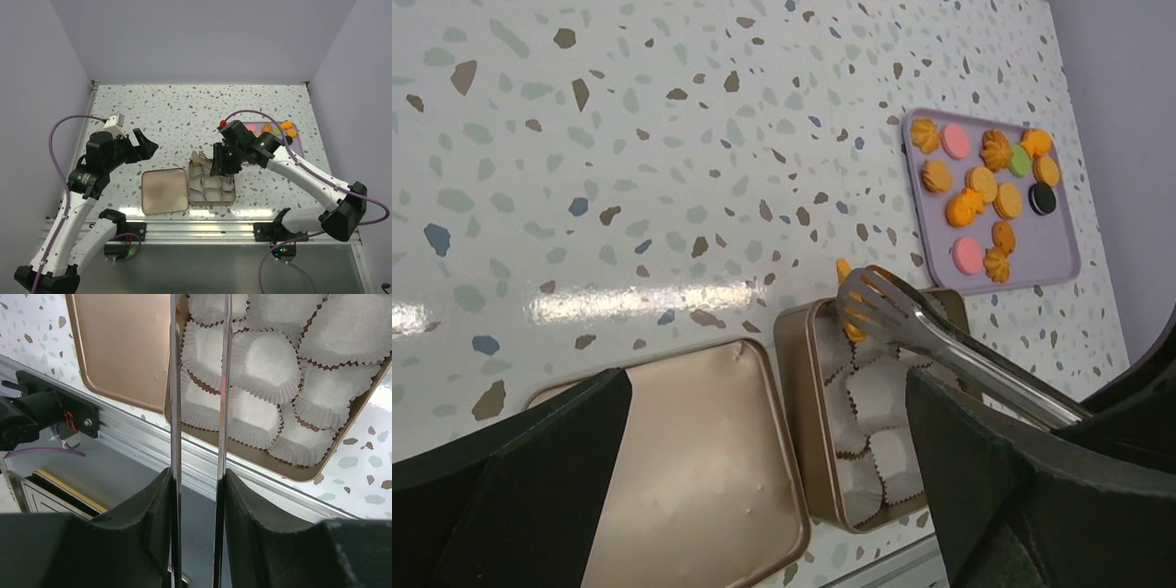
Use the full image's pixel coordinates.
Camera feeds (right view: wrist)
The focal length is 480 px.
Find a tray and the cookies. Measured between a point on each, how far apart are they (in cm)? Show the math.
Tray: at (1029, 263), depth ≈ 62.7 cm
Cookies: at (980, 183), depth ≈ 57.8 cm
Difference across the image ≈ 12.6 cm
Depth difference = 62.7 − 57.8 = 4.9 cm
Straight-line distance = √(difference across the image² + depth difference²) = √(12.6² + 4.9²) = 13.5 cm
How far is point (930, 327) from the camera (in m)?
0.328
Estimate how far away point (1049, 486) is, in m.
0.068
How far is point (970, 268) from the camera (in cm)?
55.2
